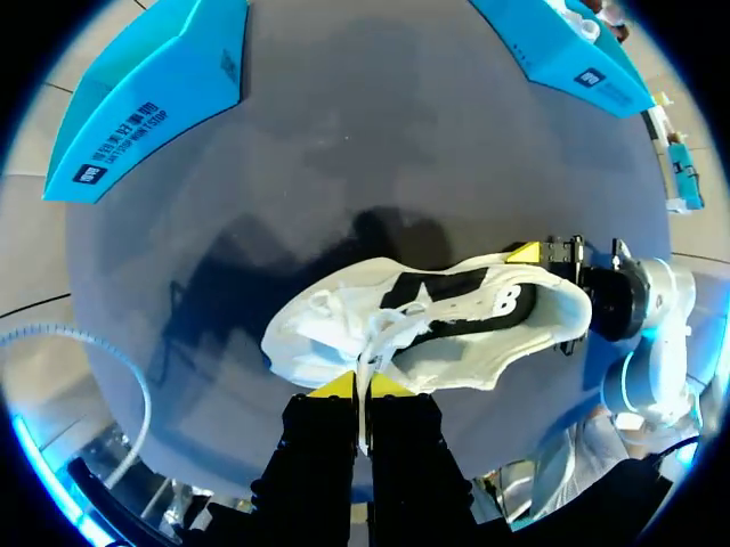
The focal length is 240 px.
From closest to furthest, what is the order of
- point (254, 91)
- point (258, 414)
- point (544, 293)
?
point (544, 293)
point (254, 91)
point (258, 414)

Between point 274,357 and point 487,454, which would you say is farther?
point 487,454

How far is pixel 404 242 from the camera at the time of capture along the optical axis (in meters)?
0.235

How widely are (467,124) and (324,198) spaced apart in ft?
0.608

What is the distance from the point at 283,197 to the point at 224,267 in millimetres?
101

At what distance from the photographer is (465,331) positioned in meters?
0.213

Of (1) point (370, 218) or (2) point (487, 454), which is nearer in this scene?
(1) point (370, 218)

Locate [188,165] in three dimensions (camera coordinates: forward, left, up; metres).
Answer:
(0.216, 0.215, 0.140)

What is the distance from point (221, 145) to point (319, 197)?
144mm

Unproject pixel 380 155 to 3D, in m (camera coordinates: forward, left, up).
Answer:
(0.222, -0.017, 0.125)

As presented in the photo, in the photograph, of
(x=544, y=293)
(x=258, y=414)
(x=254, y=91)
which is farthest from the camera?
(x=258, y=414)

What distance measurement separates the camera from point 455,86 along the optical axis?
208mm

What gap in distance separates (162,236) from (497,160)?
42.1 centimetres

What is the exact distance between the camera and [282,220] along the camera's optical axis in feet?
0.754

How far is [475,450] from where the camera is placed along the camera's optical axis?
0.913 feet

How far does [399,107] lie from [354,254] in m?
0.172

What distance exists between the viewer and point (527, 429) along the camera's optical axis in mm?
278

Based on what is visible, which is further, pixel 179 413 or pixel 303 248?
pixel 179 413

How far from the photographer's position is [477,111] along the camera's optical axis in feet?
0.700

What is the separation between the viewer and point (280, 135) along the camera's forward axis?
216 mm

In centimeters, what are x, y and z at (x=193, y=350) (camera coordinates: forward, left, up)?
(24.8, 22.1, -9.3)

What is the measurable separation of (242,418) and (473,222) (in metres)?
0.381

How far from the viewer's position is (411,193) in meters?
0.228
